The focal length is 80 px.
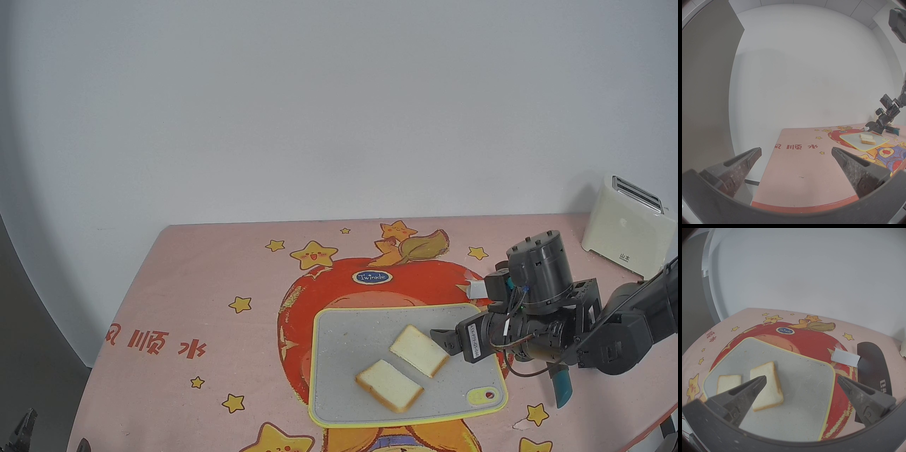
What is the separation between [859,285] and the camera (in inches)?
7.54

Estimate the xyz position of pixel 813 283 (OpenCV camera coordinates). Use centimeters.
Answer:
(7.8, -24.3, 26.7)

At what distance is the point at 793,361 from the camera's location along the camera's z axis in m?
0.15

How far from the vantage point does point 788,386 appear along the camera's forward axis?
116 mm

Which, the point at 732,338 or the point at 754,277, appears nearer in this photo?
the point at 732,338

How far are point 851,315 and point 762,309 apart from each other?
0.49 meters

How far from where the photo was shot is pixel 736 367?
0.14 meters

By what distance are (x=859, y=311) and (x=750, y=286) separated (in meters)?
0.62

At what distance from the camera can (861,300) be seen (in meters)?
0.22

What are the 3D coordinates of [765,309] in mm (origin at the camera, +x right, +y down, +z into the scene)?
(-174, -189, 438)

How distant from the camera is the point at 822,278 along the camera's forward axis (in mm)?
240

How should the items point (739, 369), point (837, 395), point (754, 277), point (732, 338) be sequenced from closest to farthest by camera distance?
point (837, 395) → point (739, 369) → point (732, 338) → point (754, 277)

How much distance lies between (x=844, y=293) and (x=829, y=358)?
277mm

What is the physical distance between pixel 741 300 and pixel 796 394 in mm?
682

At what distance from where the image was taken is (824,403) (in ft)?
0.29

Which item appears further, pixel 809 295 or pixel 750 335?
pixel 809 295

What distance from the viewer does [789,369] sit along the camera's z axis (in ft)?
0.47

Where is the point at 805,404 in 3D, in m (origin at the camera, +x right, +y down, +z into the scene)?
(0.015, 0.098, 0.093)

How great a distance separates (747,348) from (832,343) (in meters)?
0.23

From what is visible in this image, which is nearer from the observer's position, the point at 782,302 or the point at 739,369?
the point at 739,369

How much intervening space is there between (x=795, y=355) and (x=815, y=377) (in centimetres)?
6.4

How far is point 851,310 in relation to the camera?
0.26 meters

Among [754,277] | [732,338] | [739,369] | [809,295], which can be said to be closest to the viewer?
[739,369]
